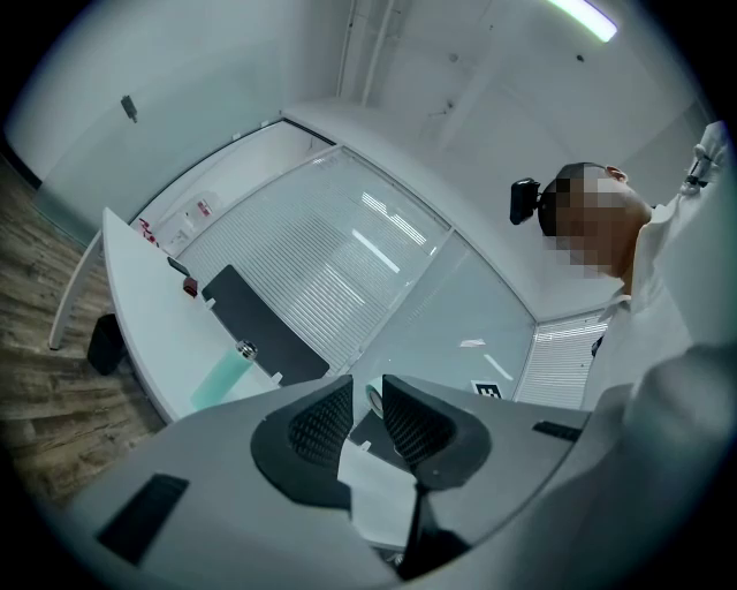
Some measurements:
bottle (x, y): 219,378
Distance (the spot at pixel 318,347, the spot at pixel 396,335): 44.2 cm
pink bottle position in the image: not in frame
